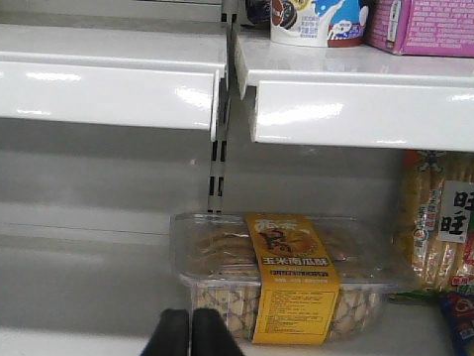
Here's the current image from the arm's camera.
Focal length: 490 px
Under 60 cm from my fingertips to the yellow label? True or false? True.
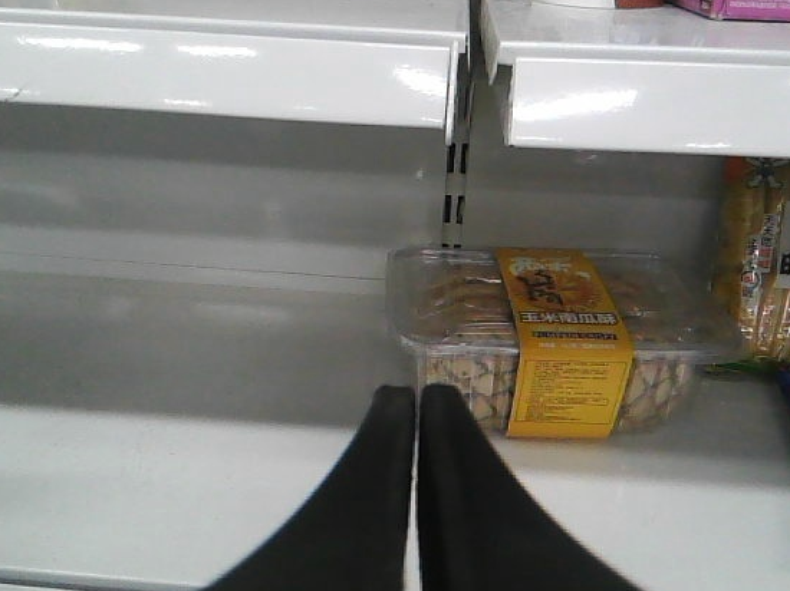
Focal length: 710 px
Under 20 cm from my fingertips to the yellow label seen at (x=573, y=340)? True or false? False.
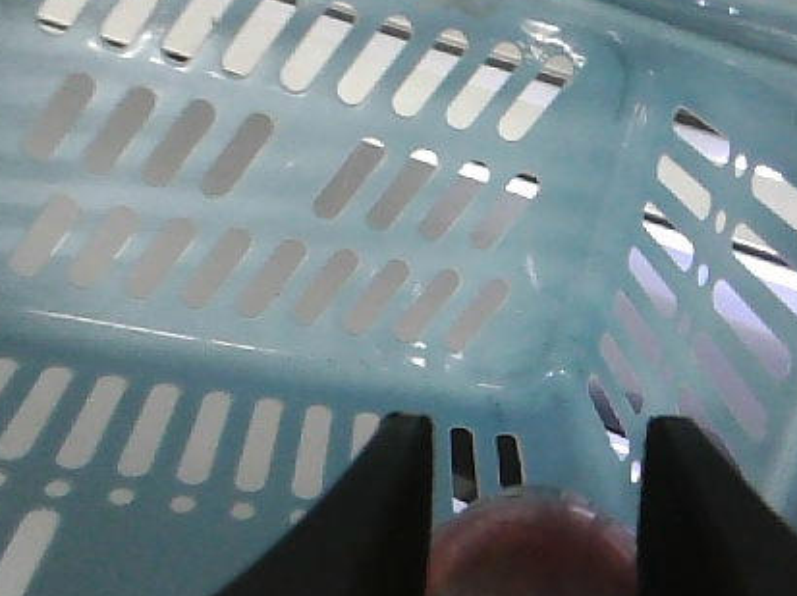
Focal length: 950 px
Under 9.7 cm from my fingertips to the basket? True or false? False.
